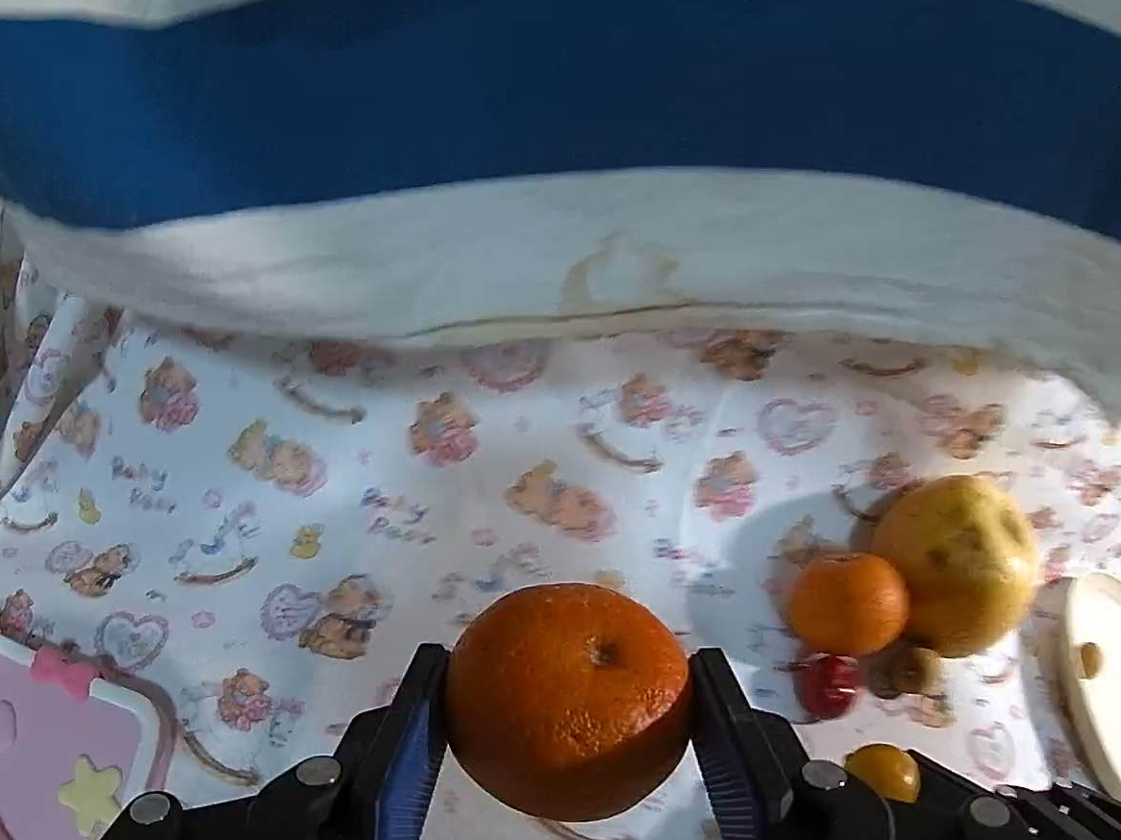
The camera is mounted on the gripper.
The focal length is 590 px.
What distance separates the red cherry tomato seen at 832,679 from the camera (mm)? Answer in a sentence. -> As far as I can tell, the red cherry tomato seen at 832,679 is 210 millimeters from the camera.
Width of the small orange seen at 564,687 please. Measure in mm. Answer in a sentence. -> To fit around the small orange seen at 564,687, the fingers should spread 45 millimeters.
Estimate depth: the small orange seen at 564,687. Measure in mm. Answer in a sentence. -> The photo places the small orange seen at 564,687 at a depth of 97 millimeters.
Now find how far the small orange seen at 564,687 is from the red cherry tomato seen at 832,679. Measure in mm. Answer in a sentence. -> The actual distance between the red cherry tomato seen at 832,679 and the small orange seen at 564,687 is close to 160 millimeters.
